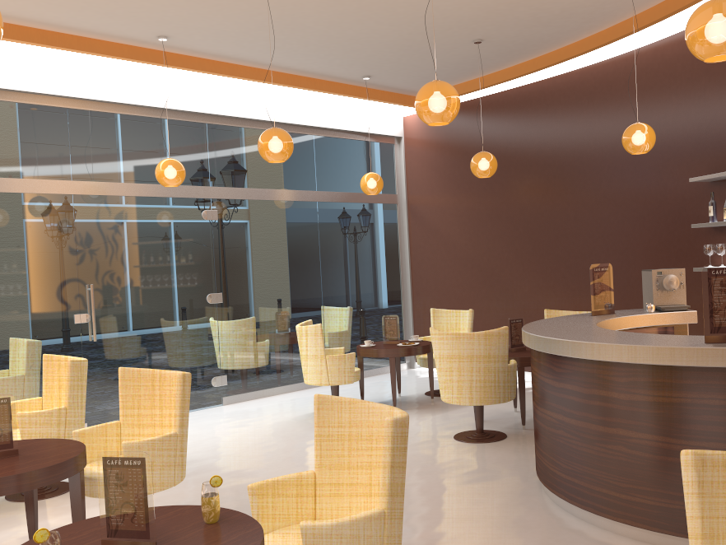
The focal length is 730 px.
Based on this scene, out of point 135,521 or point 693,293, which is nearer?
point 135,521

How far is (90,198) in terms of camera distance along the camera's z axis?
7.85 metres

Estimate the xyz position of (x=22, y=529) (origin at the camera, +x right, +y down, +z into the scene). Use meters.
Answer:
(-2.21, 1.67, 4.80)

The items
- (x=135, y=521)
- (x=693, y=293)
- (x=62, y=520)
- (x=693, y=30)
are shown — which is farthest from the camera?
(x=693, y=293)

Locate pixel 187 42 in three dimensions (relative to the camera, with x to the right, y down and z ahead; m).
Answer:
(-1.82, -2.38, 7.63)

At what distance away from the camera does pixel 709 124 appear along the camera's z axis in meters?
7.03

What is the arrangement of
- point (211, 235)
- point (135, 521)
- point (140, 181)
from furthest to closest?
point (211, 235) > point (140, 181) > point (135, 521)

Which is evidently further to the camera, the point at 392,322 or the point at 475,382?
the point at 392,322

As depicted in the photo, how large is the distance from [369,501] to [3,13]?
5727mm

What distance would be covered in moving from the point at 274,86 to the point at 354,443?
6698 mm

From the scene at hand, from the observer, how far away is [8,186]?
7284 mm

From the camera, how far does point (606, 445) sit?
13.4 feet

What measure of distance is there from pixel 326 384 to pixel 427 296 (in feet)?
11.3

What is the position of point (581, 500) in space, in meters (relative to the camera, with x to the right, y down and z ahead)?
(1.30, 1.35, 4.28)

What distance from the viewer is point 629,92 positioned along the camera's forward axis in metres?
8.01

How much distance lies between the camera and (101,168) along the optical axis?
7929mm

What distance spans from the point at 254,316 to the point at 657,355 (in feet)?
20.2

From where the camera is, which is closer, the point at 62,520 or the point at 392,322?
the point at 62,520

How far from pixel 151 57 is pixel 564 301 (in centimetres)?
553

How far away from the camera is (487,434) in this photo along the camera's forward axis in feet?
21.4

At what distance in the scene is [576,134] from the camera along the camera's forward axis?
342 inches

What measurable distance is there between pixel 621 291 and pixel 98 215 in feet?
19.2

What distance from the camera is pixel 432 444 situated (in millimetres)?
6361
